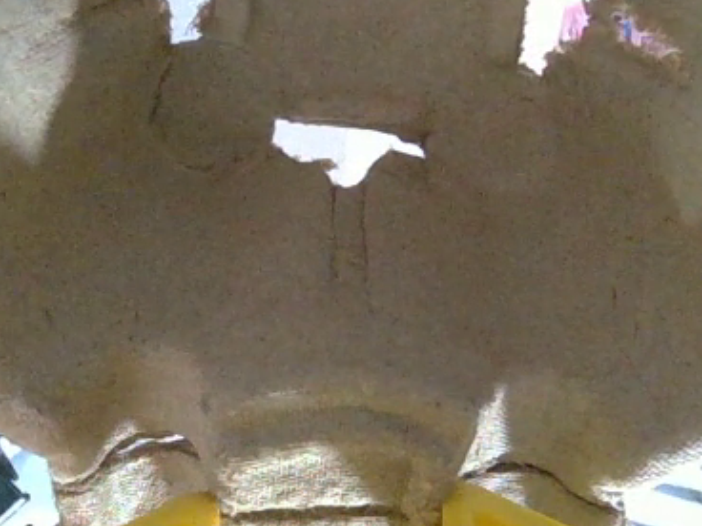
**I'm trying to figure out if the surface at 699,488 or the surface at 84,178 is closer to the camera. Which?**
surface at 84,178

**The surface at 176,458 is how far from the camera? Report lengths in cm.**
9.1

**how far between the surface at 393,502 and the surface at 411,372
Report lengths in cm.**
1.5

**Give me the depth of the surface at 411,372. Report lengths in cm.**
8.7

